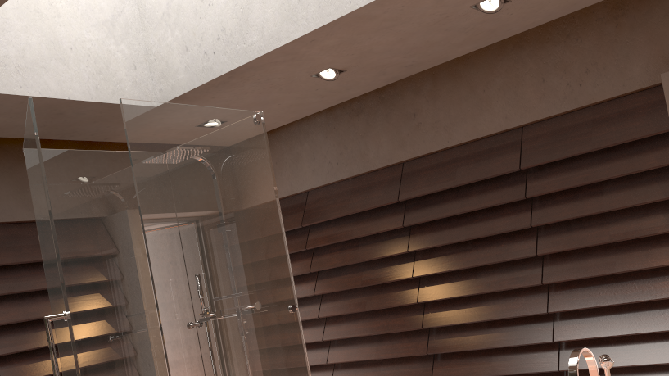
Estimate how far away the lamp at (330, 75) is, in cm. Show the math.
Opposite edges: (313, 74), (341, 74)
Real size ~ 17.4 cm
Apparent size = 341 - 313 = 28 px
Focal length ~ 730 px
Distance = focal length * real size / apparent size = 730 * 17.4 / 28 = 453.6 cm
